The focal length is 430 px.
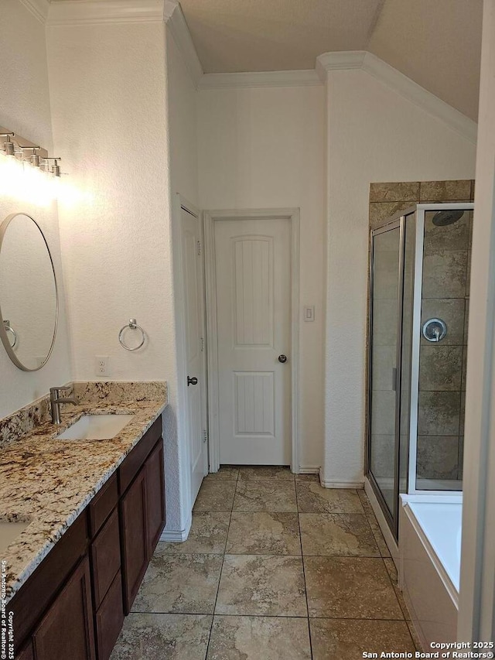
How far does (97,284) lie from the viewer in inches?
96.0

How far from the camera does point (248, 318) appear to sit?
342cm

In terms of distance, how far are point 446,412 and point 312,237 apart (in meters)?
1.55

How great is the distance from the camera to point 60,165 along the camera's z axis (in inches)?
92.8

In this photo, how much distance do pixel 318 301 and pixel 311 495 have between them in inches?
56.1

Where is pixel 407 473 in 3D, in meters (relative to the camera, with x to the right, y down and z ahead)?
(0.84, 0.75, 2.27)

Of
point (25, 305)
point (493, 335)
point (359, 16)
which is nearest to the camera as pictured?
point (493, 335)

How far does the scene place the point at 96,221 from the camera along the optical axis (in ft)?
7.84

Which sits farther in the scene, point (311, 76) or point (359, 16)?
point (311, 76)

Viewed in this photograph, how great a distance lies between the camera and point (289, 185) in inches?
126

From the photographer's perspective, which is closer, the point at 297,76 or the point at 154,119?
the point at 154,119

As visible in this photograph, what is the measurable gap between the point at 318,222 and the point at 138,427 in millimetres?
2025

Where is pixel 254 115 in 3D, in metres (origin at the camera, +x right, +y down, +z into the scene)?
(0.05, -1.57, 3.17)

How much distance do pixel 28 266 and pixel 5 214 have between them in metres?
0.27

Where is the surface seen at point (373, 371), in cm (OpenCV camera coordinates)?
(89, 29, 304)

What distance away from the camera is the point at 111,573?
170 cm

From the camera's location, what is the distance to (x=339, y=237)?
3.03 metres

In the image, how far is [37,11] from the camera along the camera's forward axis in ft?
7.08

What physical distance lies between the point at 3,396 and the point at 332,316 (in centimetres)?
211

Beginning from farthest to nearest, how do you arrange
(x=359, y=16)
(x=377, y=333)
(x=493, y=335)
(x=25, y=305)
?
(x=377, y=333)
(x=359, y=16)
(x=25, y=305)
(x=493, y=335)

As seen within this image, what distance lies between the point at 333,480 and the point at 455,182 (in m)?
2.28

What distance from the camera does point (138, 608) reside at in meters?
2.08
